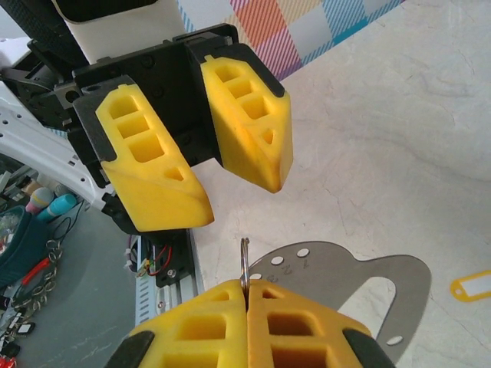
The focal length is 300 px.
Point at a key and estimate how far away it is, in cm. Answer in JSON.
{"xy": [469, 287], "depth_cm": 28.9}
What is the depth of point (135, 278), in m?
0.531
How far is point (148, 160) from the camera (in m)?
0.111
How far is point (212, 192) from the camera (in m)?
0.565
